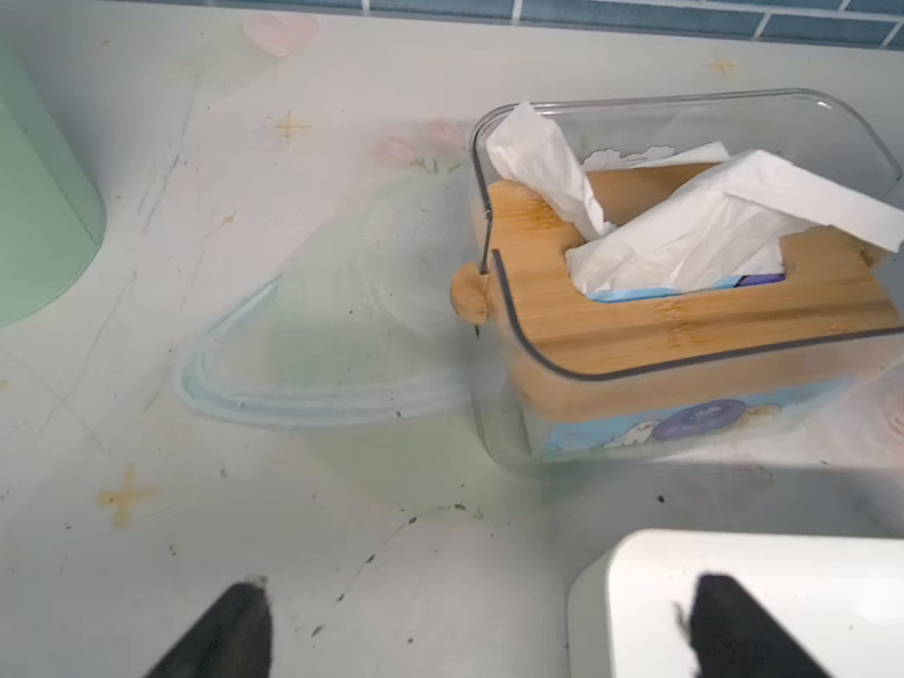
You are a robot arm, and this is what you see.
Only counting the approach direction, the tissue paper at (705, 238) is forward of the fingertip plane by 5.5 inches.
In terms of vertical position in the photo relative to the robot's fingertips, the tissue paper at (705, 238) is further up.
